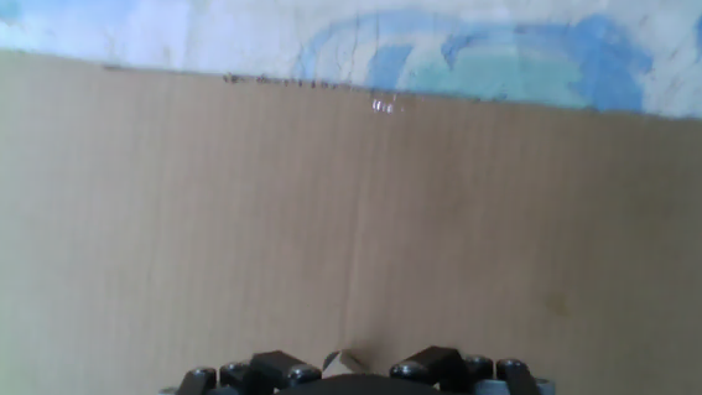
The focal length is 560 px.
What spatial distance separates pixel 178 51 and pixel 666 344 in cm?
31.1

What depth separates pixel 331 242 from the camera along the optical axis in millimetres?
310

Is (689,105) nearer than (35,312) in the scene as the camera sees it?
Yes

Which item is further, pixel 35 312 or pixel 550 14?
pixel 35 312

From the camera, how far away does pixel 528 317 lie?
301mm

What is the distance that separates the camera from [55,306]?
12.80 inches

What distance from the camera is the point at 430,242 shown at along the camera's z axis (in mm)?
305

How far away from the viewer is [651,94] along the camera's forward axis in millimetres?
296

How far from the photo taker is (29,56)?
0.32 m

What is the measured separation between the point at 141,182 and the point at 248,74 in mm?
85

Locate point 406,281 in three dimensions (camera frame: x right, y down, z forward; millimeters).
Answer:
(31, 46, 306)

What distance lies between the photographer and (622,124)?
0.968ft

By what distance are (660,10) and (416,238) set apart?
177mm

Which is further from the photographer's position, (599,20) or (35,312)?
(35,312)

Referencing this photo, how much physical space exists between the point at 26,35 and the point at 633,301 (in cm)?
36.8

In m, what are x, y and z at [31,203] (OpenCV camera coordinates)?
(-0.182, 0.004, 0.325)

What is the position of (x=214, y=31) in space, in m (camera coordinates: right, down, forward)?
(-0.076, -0.093, 0.317)

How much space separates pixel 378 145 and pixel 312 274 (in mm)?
80

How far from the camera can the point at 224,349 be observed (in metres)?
0.32

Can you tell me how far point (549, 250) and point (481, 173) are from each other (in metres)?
0.06

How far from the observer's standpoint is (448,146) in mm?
303
